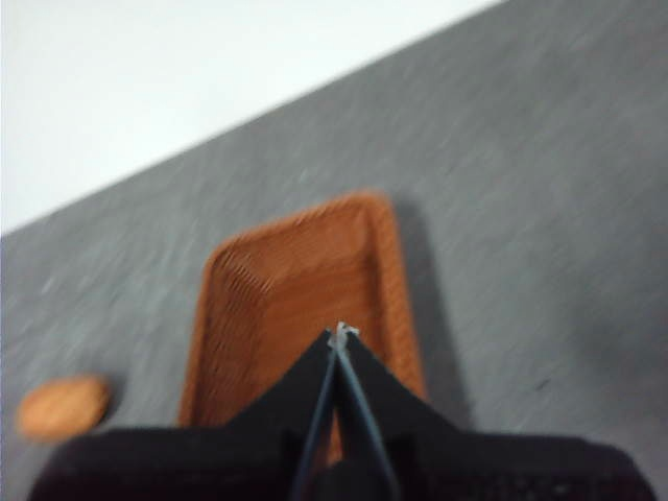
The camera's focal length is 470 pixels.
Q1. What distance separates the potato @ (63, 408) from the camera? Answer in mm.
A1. 459

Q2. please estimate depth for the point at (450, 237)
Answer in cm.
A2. 44

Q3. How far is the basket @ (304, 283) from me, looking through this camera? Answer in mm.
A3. 468

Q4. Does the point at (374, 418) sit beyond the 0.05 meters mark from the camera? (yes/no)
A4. Yes

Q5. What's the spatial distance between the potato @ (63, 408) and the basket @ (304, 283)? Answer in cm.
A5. 26

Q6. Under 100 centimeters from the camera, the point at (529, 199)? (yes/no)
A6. Yes

